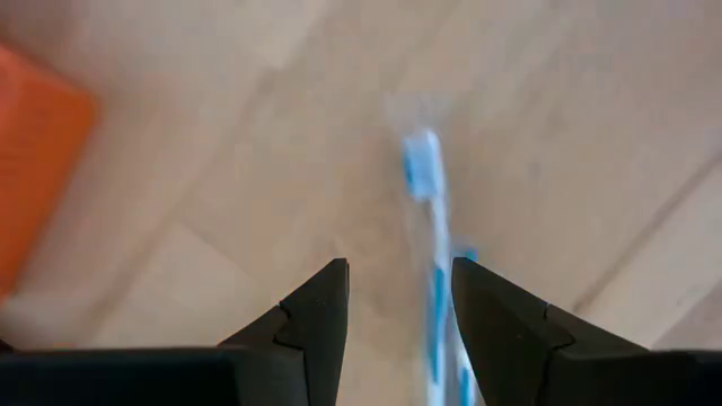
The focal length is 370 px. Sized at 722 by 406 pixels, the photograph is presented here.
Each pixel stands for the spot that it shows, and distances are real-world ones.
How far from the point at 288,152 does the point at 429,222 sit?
0.079 meters

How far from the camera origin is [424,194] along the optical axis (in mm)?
181

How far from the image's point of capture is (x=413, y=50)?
0.172 meters

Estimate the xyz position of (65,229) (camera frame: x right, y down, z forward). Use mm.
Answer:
(-158, 12, 192)

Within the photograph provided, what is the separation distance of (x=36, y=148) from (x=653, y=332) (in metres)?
0.303

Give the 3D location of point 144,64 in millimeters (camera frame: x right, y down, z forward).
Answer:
(-107, -70, 178)

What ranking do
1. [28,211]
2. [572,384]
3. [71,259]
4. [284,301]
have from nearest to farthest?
[572,384] → [284,301] → [28,211] → [71,259]

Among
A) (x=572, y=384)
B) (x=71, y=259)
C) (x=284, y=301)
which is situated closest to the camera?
(x=572, y=384)

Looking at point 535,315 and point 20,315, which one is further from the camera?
point 20,315

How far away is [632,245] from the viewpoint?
0.182 metres

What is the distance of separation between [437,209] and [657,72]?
12.0 cm

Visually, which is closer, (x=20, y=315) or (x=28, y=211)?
(x=28, y=211)

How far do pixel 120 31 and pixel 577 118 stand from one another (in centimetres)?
22.5

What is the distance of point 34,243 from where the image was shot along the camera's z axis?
0.609ft

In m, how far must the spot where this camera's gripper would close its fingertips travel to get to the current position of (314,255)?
0.088

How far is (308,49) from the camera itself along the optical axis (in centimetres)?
17.4

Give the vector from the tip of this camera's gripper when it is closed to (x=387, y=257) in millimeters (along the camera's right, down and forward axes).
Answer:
(2, 7, 78)

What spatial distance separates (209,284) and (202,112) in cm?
8.9

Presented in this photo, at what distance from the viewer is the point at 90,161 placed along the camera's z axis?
0.185m

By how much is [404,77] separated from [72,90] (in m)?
0.149

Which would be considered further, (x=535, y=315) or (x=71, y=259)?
(x=71, y=259)

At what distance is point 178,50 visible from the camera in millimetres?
176

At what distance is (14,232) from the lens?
0.548ft

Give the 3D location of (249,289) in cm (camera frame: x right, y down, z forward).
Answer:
(-6.1, 4.4, 19.3)

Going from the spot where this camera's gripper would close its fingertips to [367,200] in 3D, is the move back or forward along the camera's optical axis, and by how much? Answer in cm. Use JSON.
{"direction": "forward", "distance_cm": 7.4}

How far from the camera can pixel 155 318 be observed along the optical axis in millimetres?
198

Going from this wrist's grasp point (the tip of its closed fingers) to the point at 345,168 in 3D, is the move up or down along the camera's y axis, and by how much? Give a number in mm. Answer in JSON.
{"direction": "up", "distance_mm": 38}
